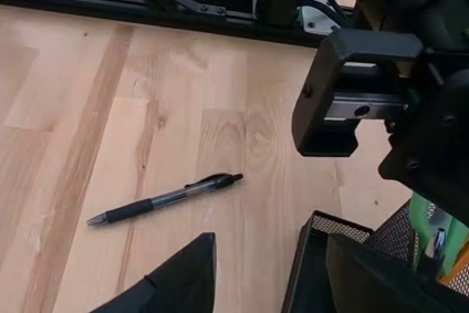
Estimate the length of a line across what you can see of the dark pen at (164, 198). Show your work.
Physical span ≈ 14.0 cm
Opposite edges: (89, 224), (241, 173)
Span in pixels = √((241 − 89)² + (224 − 173)²) = 160 px
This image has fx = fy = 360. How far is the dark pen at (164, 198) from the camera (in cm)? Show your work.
Distance = focal length × physical span ÷ span in pixels = 360 × 14.0 ÷ 160 = 31.5 cm
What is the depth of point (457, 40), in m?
0.14
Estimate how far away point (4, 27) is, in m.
0.41
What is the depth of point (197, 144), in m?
0.36
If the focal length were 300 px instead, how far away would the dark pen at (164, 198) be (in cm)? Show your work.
Distance = focal length × physical span ÷ span in pixels = 300 × 14.0 ÷ 160 = 26.2 cm
